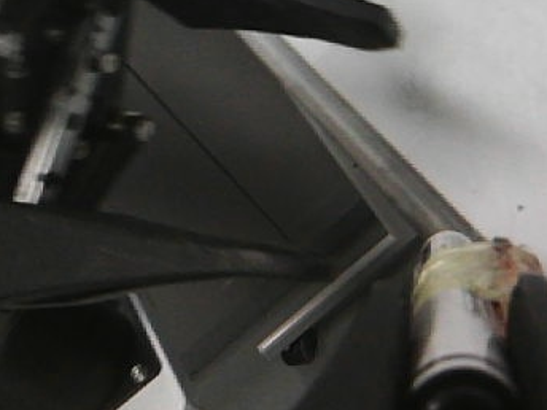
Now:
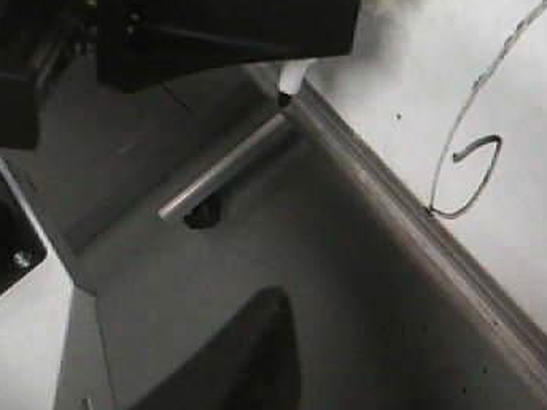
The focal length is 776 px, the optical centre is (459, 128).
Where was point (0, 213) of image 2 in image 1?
[123, 325]
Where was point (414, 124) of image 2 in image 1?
[535, 215]
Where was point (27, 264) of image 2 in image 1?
[142, 379]
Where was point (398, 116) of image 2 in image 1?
[519, 208]
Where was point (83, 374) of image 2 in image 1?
out of view
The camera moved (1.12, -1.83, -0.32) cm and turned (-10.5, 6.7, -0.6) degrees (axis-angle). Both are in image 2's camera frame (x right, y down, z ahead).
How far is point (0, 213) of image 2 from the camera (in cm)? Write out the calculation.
Match in image 1: (123, 325)
Lens distortion: too large to triangulate
Estimated depth ≈ 43.7 cm
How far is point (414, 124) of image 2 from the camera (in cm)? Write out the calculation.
Match in image 1: (535, 215)
Lens distortion: small
Corrected for the turn = (535, 215) rotated by (10.5, -6.7, 0.6) degrees = (443, 72)
Disparity in y = 72 - 124 = -52 px
Pixels from centre = 72 - 128 = -56 px
Depth = (focal length * move down - pixels from centre * move ahead) / disparity = (776 * (-1.83) - (-56) * (-0.32)) / (-52) = (-1420.08 - 17.92) / (-52) = -1438 / (-52) = 27.7 cm
